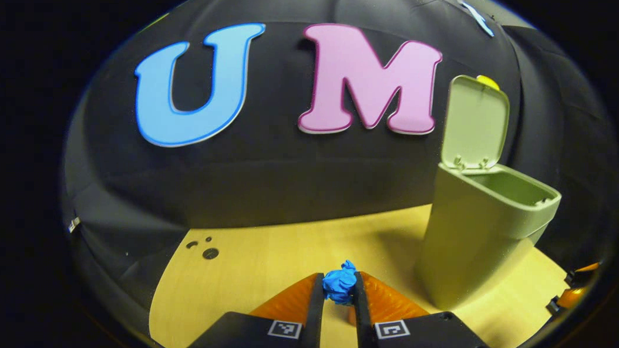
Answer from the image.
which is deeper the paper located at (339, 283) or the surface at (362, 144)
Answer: The surface at (362, 144)
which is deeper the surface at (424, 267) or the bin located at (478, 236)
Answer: The surface at (424, 267)
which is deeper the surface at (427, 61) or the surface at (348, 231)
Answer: The surface at (348, 231)
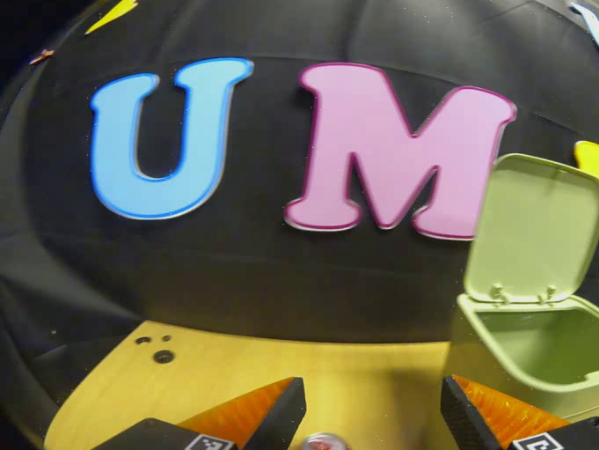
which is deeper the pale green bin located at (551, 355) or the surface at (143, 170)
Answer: The surface at (143, 170)
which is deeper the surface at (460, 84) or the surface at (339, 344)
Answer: The surface at (339, 344)
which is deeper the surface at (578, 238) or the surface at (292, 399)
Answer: The surface at (578, 238)
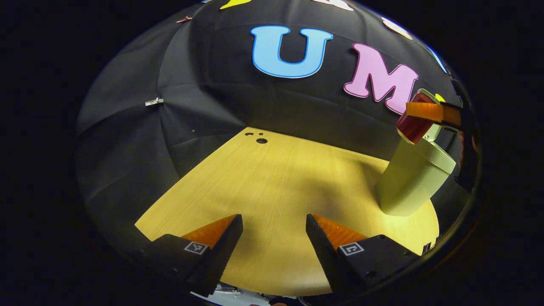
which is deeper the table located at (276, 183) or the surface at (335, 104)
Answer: The surface at (335, 104)
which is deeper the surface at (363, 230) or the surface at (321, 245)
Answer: The surface at (363, 230)
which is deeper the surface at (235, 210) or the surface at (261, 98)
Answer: The surface at (261, 98)
